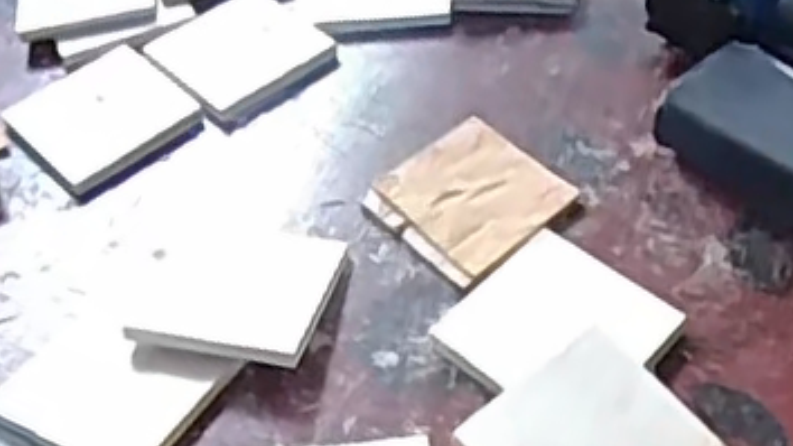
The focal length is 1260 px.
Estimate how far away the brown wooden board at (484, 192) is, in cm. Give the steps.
Endpoints: (363, 206), (579, 194)
Real size ≈ 11.9 cm
Size in the image = √((579 − 363)² + (206 − 194)²) = 216 px
Distance from the camera = focal length × real size ÷ size in the image = 1260 × 11.9 ÷ 216 = 69.4 cm
